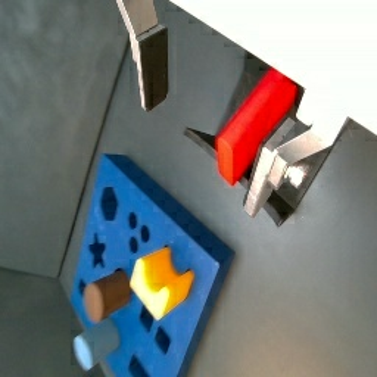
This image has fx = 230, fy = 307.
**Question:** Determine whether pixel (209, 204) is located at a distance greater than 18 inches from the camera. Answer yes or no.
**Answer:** no

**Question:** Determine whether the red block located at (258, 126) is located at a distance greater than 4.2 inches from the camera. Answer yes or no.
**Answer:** yes

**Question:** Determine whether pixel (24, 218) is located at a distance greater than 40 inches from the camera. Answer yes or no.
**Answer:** no

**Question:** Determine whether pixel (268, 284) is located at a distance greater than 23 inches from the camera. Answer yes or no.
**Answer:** no

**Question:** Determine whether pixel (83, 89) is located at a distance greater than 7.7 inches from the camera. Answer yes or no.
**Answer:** yes

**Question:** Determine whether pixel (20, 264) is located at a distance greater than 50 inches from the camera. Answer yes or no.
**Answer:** no

